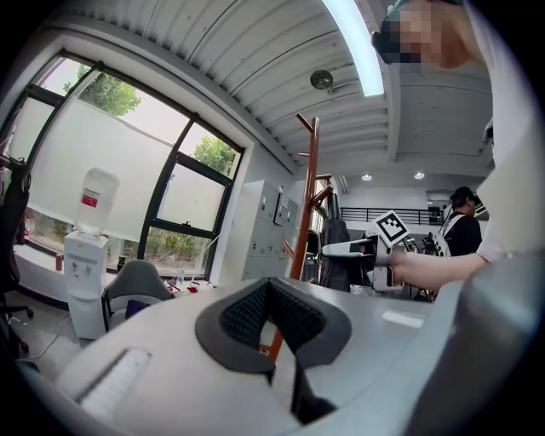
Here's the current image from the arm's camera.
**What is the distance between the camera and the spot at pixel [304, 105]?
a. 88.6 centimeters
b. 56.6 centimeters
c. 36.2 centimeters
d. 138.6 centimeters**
d. 138.6 centimeters

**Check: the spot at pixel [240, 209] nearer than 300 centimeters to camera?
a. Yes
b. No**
a. Yes

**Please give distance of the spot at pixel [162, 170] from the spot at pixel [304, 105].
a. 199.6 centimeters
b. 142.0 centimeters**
a. 199.6 centimeters

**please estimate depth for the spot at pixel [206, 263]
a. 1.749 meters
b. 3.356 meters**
a. 1.749 meters

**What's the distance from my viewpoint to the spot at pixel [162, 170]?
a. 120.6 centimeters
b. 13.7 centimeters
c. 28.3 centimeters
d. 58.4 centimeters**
a. 120.6 centimeters

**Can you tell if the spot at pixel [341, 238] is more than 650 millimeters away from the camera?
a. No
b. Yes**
a. No

